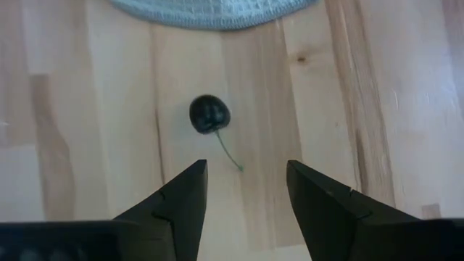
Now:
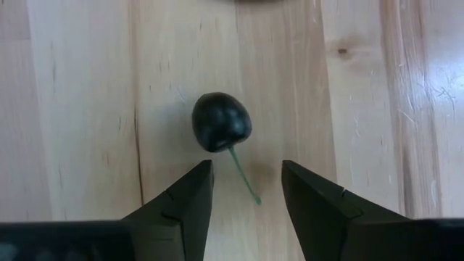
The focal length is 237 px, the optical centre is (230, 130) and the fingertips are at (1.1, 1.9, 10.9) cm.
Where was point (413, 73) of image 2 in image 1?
[360, 69]
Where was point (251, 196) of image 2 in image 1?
[236, 166]
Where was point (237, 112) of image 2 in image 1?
[219, 107]
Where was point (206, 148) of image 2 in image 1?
[199, 130]
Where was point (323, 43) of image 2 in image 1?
[287, 56]
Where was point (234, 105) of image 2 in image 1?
[217, 102]
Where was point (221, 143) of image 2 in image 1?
[207, 126]
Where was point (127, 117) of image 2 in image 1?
[151, 115]
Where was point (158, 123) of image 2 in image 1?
[170, 119]
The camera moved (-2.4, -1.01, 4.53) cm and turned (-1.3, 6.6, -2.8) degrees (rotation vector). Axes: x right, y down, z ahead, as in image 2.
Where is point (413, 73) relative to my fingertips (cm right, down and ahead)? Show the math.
Match in image 1: (360, 69)
Lens distortion: small
Corrected for the turn = (360, 69) rotated by (1.3, -6.6, 2.8) degrees = (330, 72)
Parallax in x = 330 − 413 = -83 px
Pixels from centre = 330 − 230 = 100 px
Depth = (focal length × move right − pixels from centre × move ahead) ÷ parallax = (237 × (-2.4) − 100 × 4.53) ÷ (-83) = (-568.8 − 453) ÷ (-83) = -1021.8 ÷ (-83) = 12.3 cm
Right of the camera = (x − centre x) × depth ÷ focal length = (413 − 230) × 12.3 ÷ 237 = 9.5 cm
Down from the camera = (y − centre y) × depth ÷ focal length = (73 − 130) × 12.3 ÷ 237 = -3.0 cm
Offset = (right, down, depth) − fingertips = (9.5, -3.0, 12.3) − (1.1, 1.9, 10.9) = (8.4, -4.9, 1.4) cm
Between the fingers? no
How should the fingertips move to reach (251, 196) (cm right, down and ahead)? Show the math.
Match in image 1: (236, 166)
Lens distortion: small
Corrected for the turn = (236, 166) rotated by (1.3, -6.6, 2.8) degrees = (207, 160)
Parallax in x = 207 − 251 = -44 px
Pixels from centre = 207 − 230 = -23 px
Depth = (focal length × move right − pixels from centre × move ahead) ÷ parallax = (237 × (-2.4) − (-23) × 4.53) ÷ (-44) = (-568.8 − (-104.19)) ÷ (-44) = -464.61 ÷ (-44) = 10.6 cm
Right of the camera = (x − centre x) × depth ÷ focal length = (251 − 230) × 10.6 ÷ 237 = 0.9 cm
Down from the camera = (y − centre y) × depth ÷ focal length = (196 − 130) × 10.6 ÷ 237 = 3.0 cm
Offset = (right, down, depth) − fingertips = (0.9, 3.0, 10.6) − (1.1, 1.9, 10.9) = (-0.2, 1.1, -0.3) cm
Between the fingers? yes
